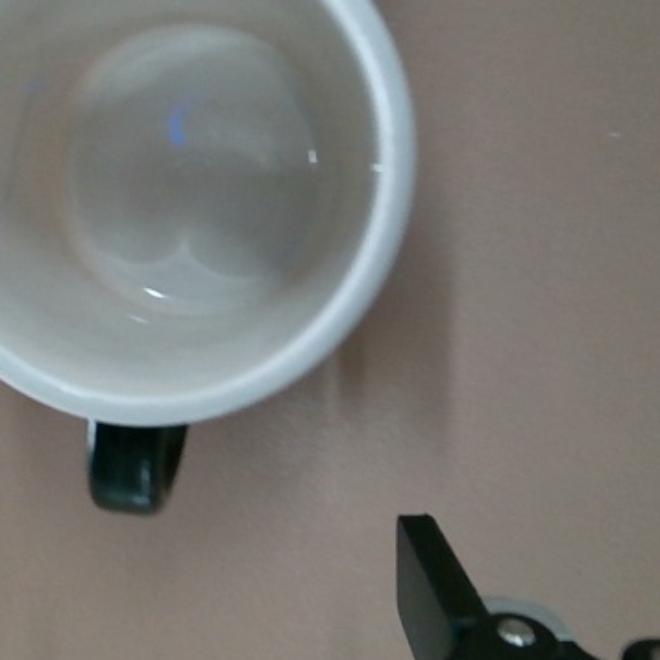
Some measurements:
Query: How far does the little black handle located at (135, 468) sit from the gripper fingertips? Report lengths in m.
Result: The gap is 0.024 metres.
